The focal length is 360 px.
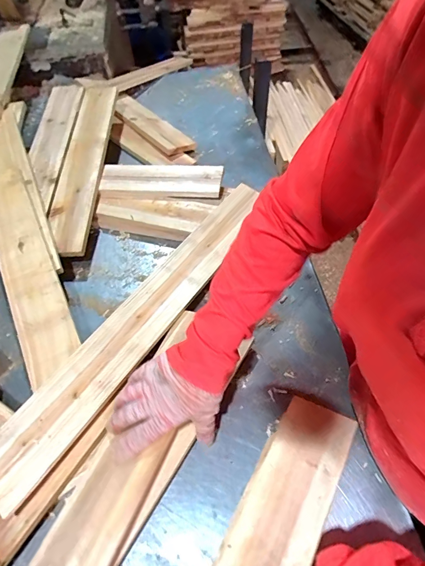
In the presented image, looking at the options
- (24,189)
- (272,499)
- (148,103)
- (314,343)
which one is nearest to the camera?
(272,499)

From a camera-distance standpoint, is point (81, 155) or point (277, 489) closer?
point (277, 489)

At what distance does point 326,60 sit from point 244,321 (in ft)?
8.63

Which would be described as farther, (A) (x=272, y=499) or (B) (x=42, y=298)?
(B) (x=42, y=298)

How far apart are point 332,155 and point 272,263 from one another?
0.13 meters

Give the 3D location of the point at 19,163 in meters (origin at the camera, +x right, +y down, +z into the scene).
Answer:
(-0.397, -0.246, 0.735)

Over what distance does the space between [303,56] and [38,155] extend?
2.29m

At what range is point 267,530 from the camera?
36.7 cm

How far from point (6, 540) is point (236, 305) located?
1.199ft

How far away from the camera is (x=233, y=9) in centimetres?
166.5

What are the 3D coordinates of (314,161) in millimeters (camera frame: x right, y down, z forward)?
(89, -106, 312)

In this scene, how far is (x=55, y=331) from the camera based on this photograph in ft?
1.74

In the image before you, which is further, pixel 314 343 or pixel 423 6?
pixel 314 343

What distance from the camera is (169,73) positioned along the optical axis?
1.11 meters

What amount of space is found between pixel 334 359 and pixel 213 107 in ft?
2.47

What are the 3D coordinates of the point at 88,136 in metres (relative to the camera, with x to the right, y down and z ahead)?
(-0.271, -0.322, 0.784)

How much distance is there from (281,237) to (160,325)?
0.801ft

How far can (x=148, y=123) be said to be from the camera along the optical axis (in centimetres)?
88.4

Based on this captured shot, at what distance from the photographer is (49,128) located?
2.645 feet

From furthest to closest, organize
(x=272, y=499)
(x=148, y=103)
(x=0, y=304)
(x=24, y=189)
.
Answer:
(x=148, y=103), (x=24, y=189), (x=0, y=304), (x=272, y=499)

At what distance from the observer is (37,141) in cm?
79.0

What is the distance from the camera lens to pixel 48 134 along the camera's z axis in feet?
2.62

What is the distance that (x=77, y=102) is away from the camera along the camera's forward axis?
0.83 meters
